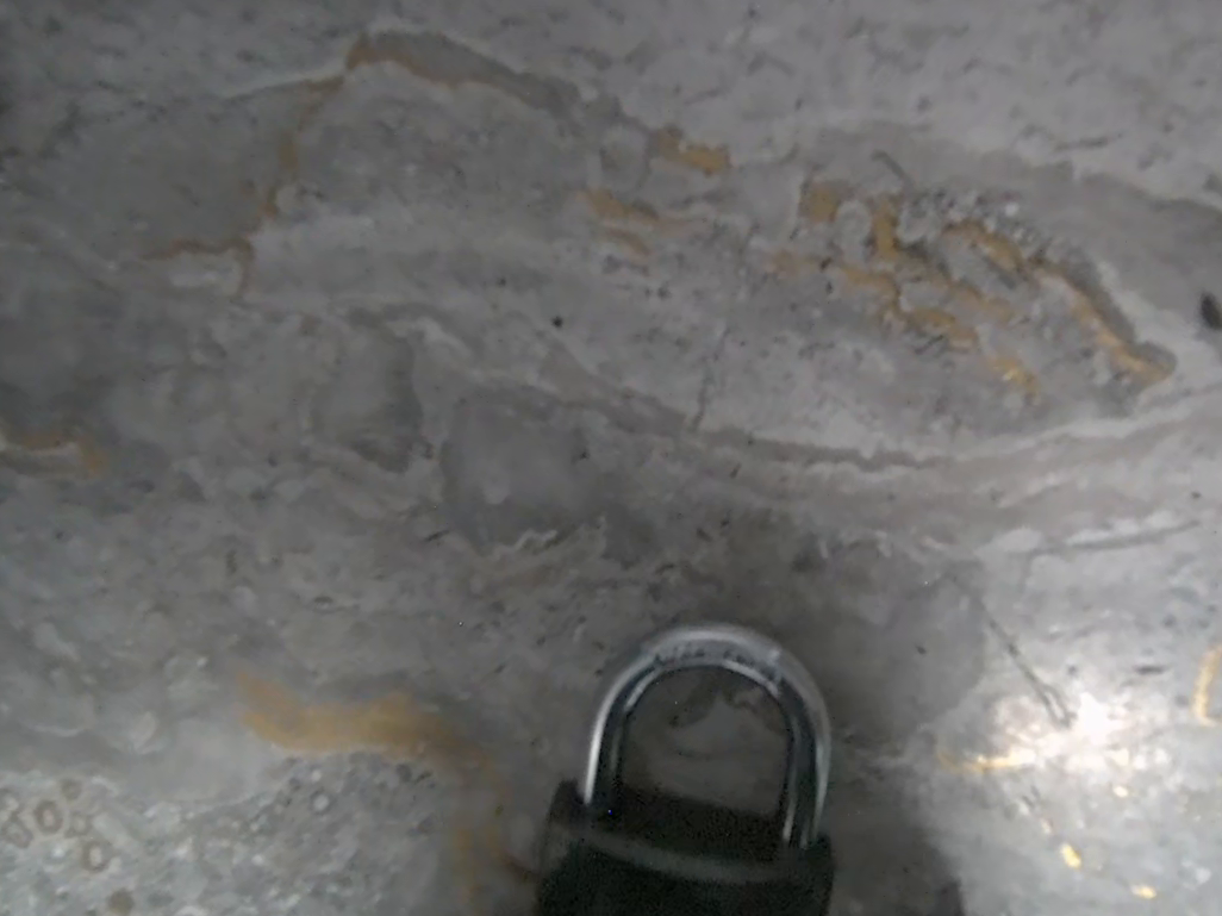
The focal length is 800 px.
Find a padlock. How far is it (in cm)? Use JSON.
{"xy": [681, 911], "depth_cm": 8.3}
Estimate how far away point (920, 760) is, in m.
0.093
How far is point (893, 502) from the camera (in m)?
0.087
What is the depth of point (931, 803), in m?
0.094
